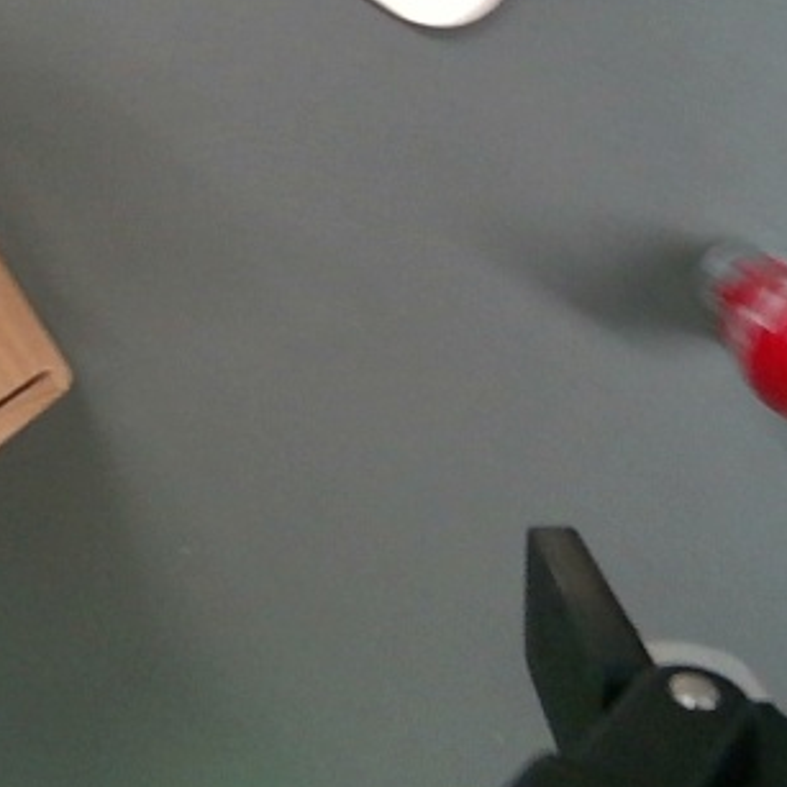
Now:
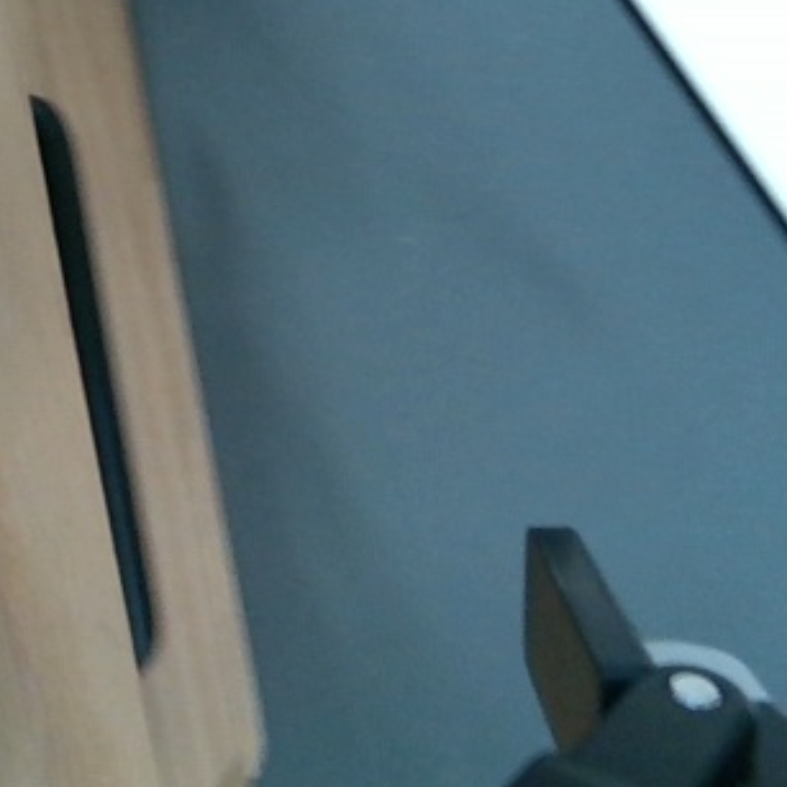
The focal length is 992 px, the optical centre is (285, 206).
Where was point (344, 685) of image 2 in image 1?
[93, 304]
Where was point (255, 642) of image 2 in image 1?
[31, 306]
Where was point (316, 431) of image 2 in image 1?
[6, 146]
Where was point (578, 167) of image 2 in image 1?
out of view
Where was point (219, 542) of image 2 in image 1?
out of view
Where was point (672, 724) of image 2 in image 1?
on the gripper
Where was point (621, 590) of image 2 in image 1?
[216, 154]
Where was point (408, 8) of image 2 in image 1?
out of view
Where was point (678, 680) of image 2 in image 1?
on the gripper
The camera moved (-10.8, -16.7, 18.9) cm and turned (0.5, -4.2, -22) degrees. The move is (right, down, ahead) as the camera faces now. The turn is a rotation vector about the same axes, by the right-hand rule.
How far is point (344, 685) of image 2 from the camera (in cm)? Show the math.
In image 1: (93, 304)
Lens distortion: small
With the camera's turn undone = (93, 304) rotated by (-0.5, 4.2, 22) degrees = (142, 247)
Shift in y = 247 − 685 = -438 px
Pixels from centre = 247 − 206 = 41 px
Depth = (focal length × move down − pixels from centre × move ahead) ÷ shift = (992 × (-16.7) − 41 × 18.9) ÷ (-438) = (-16566.4 − 774.9) ÷ (-438) = -17341.3 ÷ (-438) = 39.6 cm
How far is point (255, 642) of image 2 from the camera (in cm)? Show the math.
In image 1: (31, 306)
Lens distortion: small
With the camera's turn undone = (31, 306) rotated by (-0.5, 4.2, 22) degrees = (85, 226)
Shift in y = 226 − 642 = -416 px
Pixels from centre = 226 − 206 = 20 px
Depth = (focal length × move down − pixels from centre × move ahead) ÷ shift = (992 × (-16.7) − 20 × 18.9) ÷ (-416) = (-16566.4 − 378) ÷ (-416) = -16944.4 ÷ (-416) = 40.7 cm
